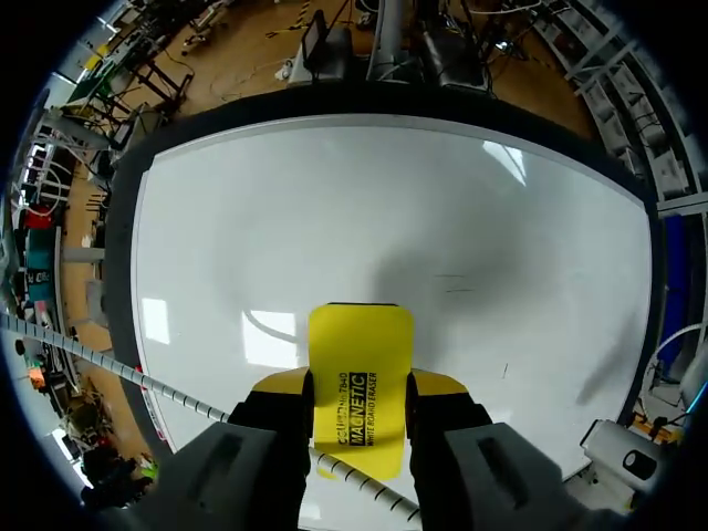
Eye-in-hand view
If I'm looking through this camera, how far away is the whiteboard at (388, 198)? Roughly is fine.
About 19 cm.
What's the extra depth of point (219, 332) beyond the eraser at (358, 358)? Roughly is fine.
I'd say 10 cm.
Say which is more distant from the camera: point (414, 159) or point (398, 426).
Point (414, 159) lies farther out.
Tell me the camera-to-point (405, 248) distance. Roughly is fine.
It's about 19 cm away.
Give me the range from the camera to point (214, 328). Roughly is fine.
Its depth is about 19 cm.
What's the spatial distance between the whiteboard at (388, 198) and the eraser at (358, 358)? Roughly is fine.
About 14 cm, straight-line.
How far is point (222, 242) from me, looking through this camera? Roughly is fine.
The depth is 19 cm.
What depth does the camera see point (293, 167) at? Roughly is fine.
About 19 cm from the camera.
